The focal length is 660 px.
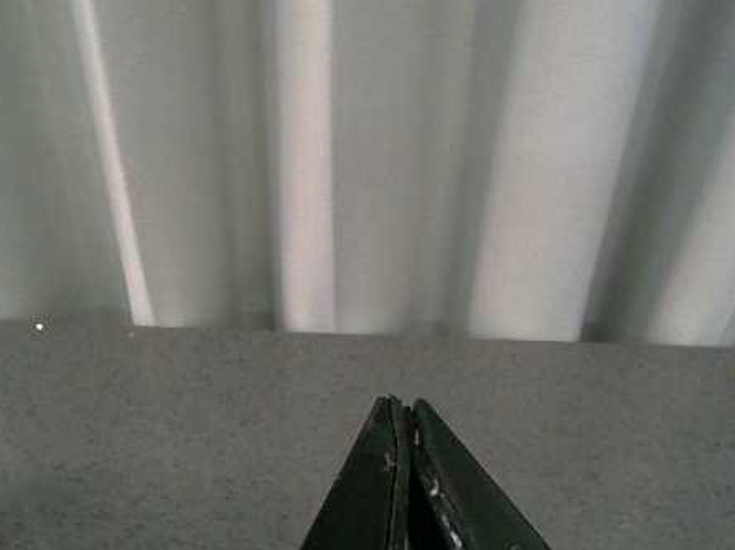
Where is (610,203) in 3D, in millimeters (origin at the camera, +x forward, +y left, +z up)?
(490, -178, 53)

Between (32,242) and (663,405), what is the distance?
0.525 metres

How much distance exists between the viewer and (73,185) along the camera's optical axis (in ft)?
1.763

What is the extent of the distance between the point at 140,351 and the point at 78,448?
0.109 metres

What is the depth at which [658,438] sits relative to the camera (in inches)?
18.47

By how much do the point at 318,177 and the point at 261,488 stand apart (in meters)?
0.215

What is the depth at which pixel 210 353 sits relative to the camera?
1.752ft

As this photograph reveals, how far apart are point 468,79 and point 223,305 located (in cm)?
28.4

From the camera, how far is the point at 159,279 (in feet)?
1.748

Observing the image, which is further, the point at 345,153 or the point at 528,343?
the point at 528,343

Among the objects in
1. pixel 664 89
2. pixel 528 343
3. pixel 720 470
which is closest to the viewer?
pixel 720 470

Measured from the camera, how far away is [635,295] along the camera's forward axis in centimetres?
58.7

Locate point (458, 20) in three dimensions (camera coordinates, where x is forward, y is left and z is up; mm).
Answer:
(455, -63, 176)

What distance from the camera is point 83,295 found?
23.35 inches

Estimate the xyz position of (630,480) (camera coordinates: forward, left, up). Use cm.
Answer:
(43.6, -17.1, -13.4)

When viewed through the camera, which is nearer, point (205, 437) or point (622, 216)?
point (205, 437)

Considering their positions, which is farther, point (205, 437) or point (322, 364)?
point (322, 364)

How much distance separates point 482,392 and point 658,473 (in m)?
0.129

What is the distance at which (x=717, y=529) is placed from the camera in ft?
1.335

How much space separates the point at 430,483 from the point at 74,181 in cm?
53.1

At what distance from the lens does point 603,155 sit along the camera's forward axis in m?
0.465

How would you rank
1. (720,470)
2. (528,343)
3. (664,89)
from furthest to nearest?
(528,343)
(664,89)
(720,470)

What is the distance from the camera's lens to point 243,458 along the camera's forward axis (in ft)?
1.439
